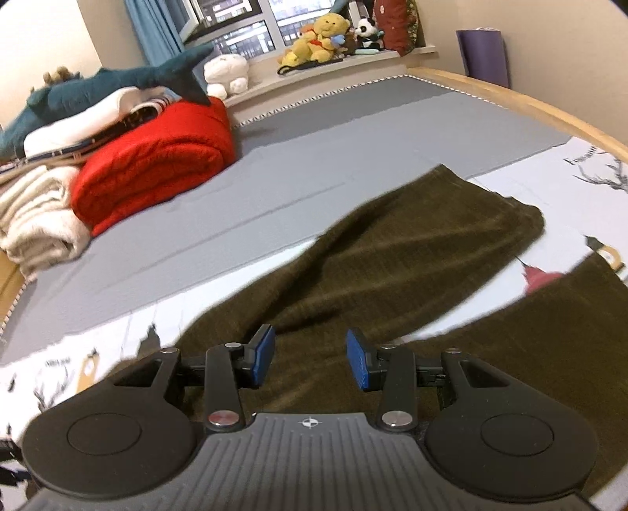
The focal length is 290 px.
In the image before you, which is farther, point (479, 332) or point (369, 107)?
point (369, 107)

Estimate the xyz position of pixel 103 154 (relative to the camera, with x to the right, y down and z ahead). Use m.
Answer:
(-0.647, -0.339, 0.689)

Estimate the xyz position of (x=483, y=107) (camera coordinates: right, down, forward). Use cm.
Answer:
(50.0, -45.8, 66.1)

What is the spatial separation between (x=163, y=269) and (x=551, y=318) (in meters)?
0.644

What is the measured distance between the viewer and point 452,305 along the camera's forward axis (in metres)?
0.297

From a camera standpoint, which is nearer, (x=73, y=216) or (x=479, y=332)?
(x=479, y=332)

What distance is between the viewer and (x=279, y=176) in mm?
662

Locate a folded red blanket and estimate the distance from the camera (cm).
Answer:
(156,157), 68.8 cm

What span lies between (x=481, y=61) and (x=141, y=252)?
1388mm

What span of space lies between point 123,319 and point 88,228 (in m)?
0.585

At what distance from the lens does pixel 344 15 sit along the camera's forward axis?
3.905 ft

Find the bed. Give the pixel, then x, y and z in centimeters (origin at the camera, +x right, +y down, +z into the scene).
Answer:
[314,130], at (0.4, -41.2, 83.9)

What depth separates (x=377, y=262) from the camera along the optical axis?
35.9 cm

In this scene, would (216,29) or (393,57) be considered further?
(216,29)

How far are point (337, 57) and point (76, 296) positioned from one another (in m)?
1.426

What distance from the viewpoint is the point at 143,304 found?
480 millimetres

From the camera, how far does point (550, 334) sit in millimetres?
223

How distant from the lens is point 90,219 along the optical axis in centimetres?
77.9

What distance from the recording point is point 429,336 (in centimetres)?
27.9
